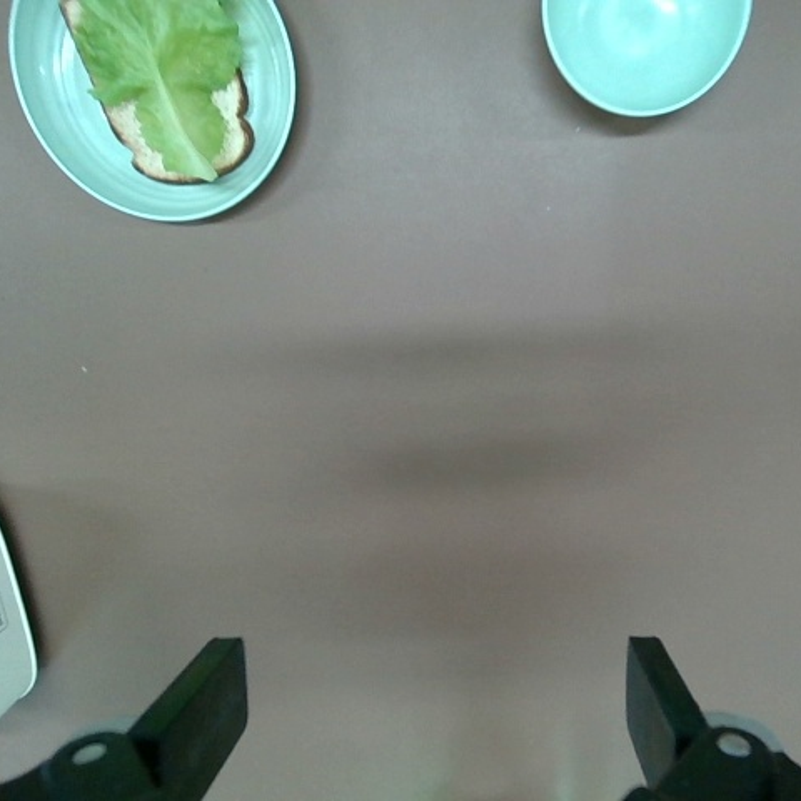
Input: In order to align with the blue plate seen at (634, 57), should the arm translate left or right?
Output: right
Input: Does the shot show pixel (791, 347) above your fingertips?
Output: yes
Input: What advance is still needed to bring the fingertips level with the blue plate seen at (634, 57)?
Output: 316 millimetres
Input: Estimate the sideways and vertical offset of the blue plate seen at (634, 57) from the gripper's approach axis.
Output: 120 millimetres to the right / 283 millimetres up
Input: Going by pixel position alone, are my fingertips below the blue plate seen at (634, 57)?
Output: yes
